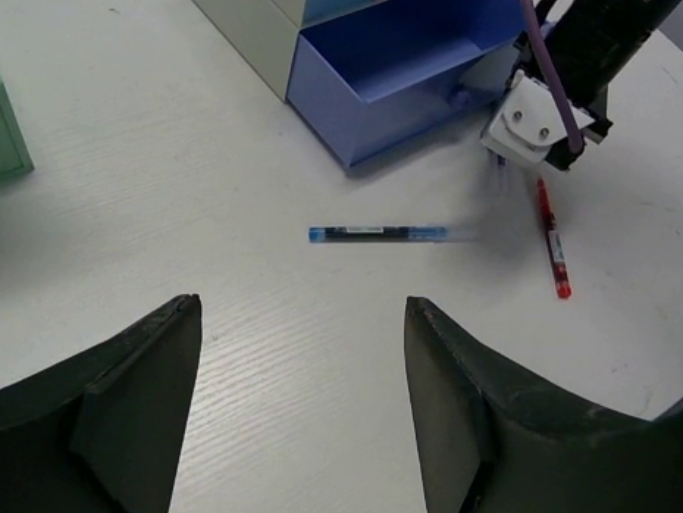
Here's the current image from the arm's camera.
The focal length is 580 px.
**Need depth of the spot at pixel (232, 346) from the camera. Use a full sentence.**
The distance between the lens and the spot at pixel (232, 346) is 38.7 centimetres.

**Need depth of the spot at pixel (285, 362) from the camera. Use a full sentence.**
The distance between the lens and the spot at pixel (285, 362) is 39.1 centimetres.

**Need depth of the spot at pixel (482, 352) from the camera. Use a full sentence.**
The distance between the lens and the spot at pixel (482, 352) is 10.4 centimetres.

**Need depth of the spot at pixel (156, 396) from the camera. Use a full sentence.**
The distance between the lens and the spot at pixel (156, 396) is 11.0 centimetres.

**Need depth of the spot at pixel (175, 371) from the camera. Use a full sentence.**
The distance between the lens and the spot at pixel (175, 371) is 12.3 centimetres.

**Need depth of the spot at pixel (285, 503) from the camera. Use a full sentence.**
The distance between the lens and the spot at pixel (285, 503) is 34.8 centimetres.

